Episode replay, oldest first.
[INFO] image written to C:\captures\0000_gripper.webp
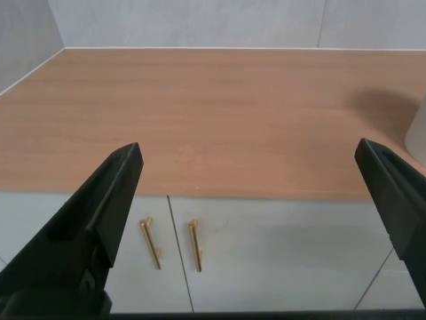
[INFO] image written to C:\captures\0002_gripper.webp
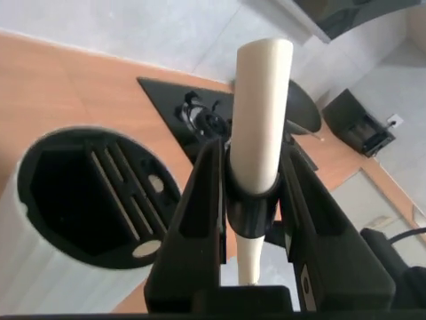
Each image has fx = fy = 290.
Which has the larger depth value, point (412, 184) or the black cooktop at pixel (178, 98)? Point (412, 184).
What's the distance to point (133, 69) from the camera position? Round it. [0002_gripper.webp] 80 cm.
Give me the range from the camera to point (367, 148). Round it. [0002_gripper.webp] 193 cm.
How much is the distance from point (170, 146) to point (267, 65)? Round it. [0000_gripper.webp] 46 cm.
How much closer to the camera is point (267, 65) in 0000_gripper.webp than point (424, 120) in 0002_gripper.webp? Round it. 110 cm.
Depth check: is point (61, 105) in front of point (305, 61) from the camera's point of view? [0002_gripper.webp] Yes.
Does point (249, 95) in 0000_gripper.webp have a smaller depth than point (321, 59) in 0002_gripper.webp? Yes.
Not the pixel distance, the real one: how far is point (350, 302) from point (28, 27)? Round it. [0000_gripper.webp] 112 cm.
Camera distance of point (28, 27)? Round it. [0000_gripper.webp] 80 cm.
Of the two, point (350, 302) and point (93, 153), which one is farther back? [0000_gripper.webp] Point (350, 302).
